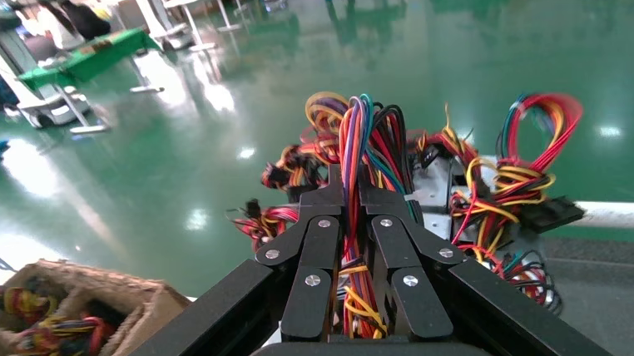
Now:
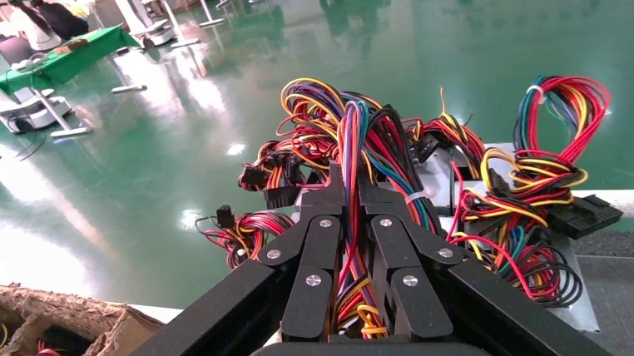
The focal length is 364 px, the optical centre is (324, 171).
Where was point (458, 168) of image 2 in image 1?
[454, 176]
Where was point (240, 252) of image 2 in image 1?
[264, 239]
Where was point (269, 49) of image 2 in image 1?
[284, 57]
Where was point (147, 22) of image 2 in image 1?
[167, 25]
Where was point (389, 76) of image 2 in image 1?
[401, 87]
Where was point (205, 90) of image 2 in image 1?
[220, 94]
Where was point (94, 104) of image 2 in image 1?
[112, 103]
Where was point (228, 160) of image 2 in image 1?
[240, 162]
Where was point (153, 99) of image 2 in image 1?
[169, 100]
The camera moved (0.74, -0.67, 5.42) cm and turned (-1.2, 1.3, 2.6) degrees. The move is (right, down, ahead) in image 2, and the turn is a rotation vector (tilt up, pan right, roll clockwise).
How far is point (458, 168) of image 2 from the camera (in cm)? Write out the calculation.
In image 1: (454, 176)
Lens distortion: small
With the camera's turn undone = (454, 176) rotated by (1.2, -1.3, -2.6) degrees = (445, 163)
Shift in x = 445 - 458 = -13 px
Pixels from centre = 445 - 324 = 121 px
Depth = (focal length * move right - pixels from centre * move ahead) / shift = (364 * 0.74 - 121 * 5.42) / (-13) = (269.36 - 655.82) / (-13) = -386.46 / (-13) = 29.7 cm
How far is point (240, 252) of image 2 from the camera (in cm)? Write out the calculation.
In image 1: (264, 239)
Lens distortion: small
With the camera's turn undone = (264, 239) rotated by (1.2, -1.3, -2.6) degrees = (259, 234)
Shift in x = 259 - 240 = 19 px
Pixels from centre = 259 - 324 = -65 px
Depth = (focal length * move right - pixels from centre * move ahead) / shift = (364 * 0.74 - (-65) * 5.42) / 19 = (269.36 - (-352.3)) / 19 = 621.66 / 19 = 32.7 cm
